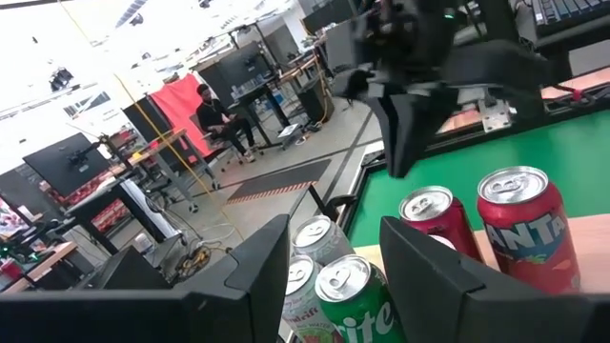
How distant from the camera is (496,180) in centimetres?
28.7

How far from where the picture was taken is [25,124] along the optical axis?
443.5cm

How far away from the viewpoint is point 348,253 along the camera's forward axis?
14.76 inches

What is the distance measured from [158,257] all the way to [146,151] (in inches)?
59.91

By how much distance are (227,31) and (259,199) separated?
322.3 centimetres

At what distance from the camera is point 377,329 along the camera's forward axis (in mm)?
251

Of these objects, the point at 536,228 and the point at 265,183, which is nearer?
the point at 536,228

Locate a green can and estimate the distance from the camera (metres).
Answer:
(357, 300), 0.251 metres

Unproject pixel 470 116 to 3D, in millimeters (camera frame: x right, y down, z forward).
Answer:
(407, -145, 769)

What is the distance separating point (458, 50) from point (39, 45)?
5965 mm

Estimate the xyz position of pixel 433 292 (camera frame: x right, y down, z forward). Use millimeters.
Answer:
(28, 27, 70)

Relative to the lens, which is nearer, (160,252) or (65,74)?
(160,252)

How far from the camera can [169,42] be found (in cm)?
508.0

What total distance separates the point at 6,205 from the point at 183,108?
258.1 centimetres

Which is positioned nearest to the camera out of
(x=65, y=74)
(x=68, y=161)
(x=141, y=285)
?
(x=141, y=285)

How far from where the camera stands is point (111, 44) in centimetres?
482.5

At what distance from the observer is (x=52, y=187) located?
8.047 ft

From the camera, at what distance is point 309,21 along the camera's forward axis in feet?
17.14
